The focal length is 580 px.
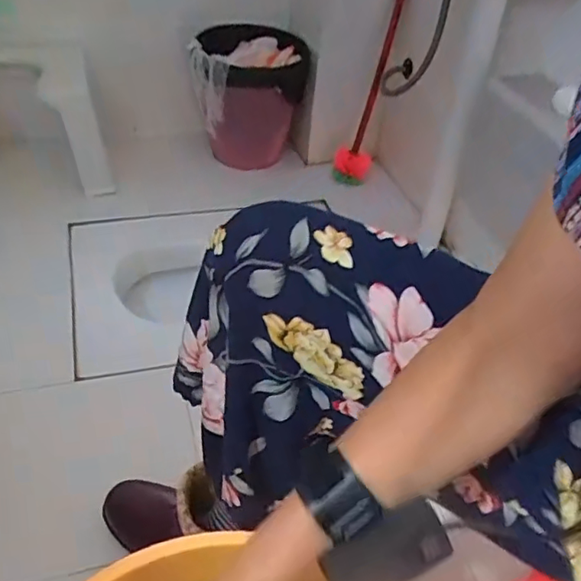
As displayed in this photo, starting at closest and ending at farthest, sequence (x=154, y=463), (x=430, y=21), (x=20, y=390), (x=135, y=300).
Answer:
1. (x=20, y=390)
2. (x=154, y=463)
3. (x=135, y=300)
4. (x=430, y=21)

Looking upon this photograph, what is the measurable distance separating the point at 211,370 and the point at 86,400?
508 mm

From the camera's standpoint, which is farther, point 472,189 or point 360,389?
point 472,189

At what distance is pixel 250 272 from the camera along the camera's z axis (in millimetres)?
428

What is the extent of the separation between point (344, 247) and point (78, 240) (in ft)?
3.266

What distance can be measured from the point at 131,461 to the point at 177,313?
378 mm

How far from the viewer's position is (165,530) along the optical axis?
0.686 m

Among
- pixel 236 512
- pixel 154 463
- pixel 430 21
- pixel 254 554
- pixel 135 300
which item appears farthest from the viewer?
pixel 430 21

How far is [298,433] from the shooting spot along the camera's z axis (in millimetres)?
519

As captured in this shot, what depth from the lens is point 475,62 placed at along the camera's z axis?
99.0cm

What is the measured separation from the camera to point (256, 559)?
1.125ft

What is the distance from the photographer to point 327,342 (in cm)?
42.6

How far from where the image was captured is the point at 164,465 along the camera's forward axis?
1.002m

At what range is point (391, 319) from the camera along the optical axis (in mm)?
407

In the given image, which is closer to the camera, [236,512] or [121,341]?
[236,512]

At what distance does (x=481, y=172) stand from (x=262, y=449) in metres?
0.708

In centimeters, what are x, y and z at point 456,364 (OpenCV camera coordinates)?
(10.1, 4.5, 35.1)

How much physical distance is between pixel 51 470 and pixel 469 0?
1118 mm

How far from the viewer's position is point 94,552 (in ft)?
2.264

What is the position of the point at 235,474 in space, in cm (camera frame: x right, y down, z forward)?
(-4.8, 16.1, 50.6)

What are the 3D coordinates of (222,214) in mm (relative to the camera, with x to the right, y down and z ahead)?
(-154, -171, 1301)

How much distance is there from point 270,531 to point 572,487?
0.202m
